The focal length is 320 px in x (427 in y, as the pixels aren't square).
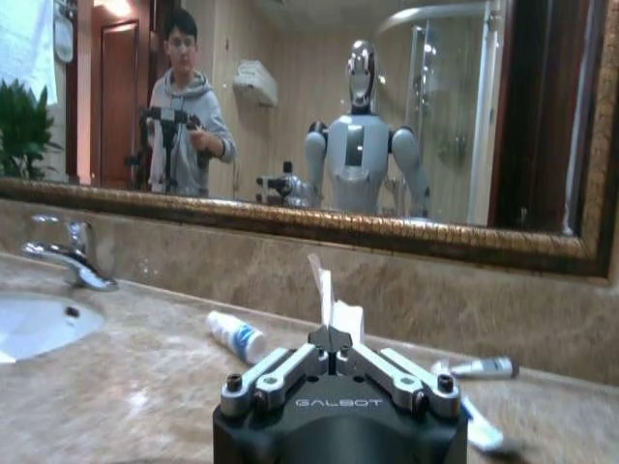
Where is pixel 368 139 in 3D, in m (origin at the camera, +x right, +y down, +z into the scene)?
(0.207, -0.274, 1.160)

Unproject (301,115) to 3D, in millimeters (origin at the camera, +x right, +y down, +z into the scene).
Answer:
(-83, -684, 2333)

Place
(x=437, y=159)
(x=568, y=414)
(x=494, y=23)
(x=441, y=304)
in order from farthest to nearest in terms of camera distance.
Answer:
(x=437, y=159) → (x=494, y=23) → (x=441, y=304) → (x=568, y=414)

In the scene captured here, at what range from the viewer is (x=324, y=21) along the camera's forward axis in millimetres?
2196

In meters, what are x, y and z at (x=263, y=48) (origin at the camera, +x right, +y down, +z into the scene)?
(-0.344, -1.004, 2.215)

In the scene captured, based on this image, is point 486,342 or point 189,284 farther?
point 189,284

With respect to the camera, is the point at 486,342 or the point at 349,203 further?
the point at 349,203

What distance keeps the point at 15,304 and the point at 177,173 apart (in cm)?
94.9

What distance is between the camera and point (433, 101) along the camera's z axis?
2.012 m

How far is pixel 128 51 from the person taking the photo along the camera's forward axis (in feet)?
5.991

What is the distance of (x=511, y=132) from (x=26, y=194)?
167.2cm

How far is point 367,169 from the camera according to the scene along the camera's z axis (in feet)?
3.816

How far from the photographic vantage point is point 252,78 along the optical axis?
1960 millimetres

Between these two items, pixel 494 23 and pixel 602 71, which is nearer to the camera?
pixel 602 71

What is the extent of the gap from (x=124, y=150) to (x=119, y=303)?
1405 mm

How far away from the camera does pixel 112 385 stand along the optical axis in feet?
1.382

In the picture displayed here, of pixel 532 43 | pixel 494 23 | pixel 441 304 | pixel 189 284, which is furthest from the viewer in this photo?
pixel 494 23

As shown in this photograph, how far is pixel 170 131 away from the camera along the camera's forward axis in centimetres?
149.0

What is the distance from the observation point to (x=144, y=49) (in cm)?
177.1

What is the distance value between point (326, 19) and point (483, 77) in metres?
1.147

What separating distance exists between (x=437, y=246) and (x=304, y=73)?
203.2 cm

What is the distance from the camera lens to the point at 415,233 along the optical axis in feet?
1.767

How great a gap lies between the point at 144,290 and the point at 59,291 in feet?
0.613
